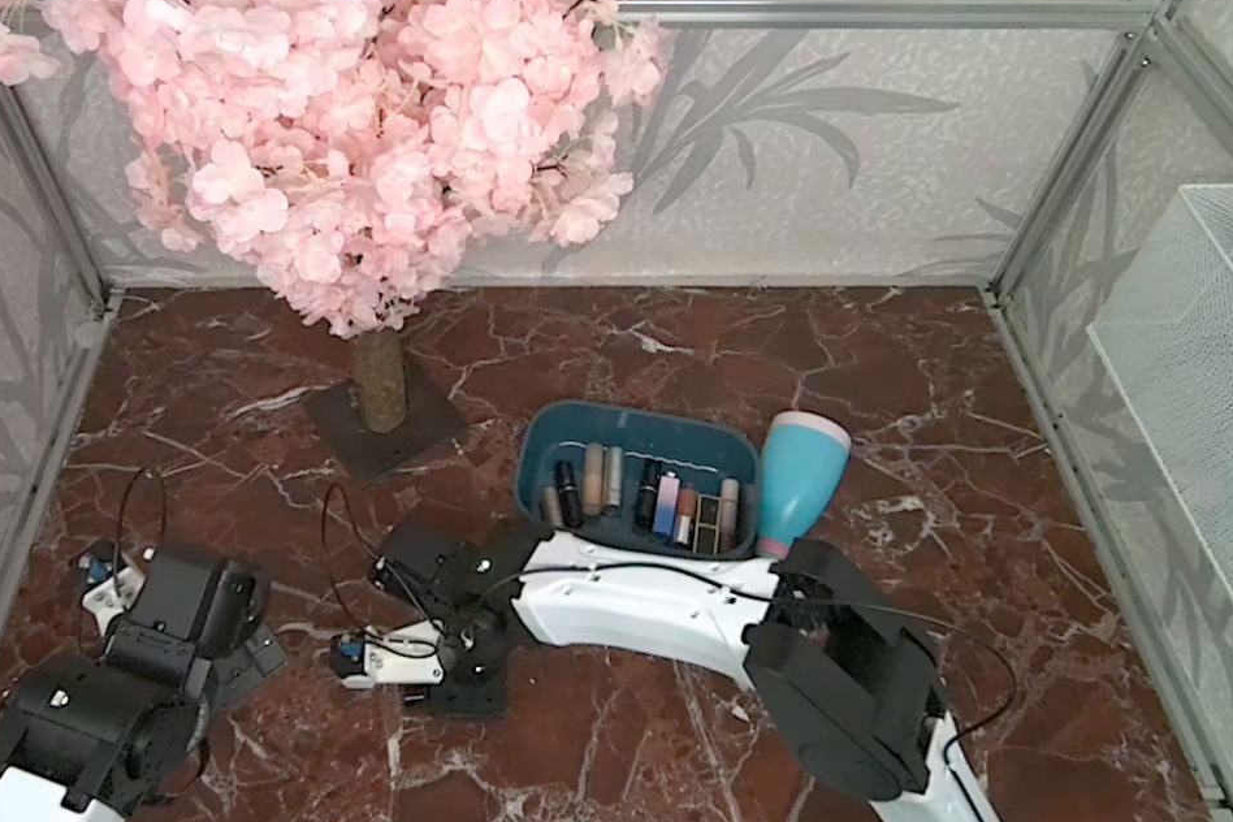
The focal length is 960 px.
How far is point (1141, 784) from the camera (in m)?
0.846
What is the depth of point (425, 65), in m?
0.661
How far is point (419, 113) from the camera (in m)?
0.697
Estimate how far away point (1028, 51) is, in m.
1.028
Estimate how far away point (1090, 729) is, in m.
0.878
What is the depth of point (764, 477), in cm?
98.8
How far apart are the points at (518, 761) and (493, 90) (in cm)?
58.2
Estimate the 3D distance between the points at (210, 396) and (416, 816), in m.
0.538
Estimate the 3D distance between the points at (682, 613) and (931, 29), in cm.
75.8
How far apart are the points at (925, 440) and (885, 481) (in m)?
0.082
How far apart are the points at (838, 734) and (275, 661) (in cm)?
39.5
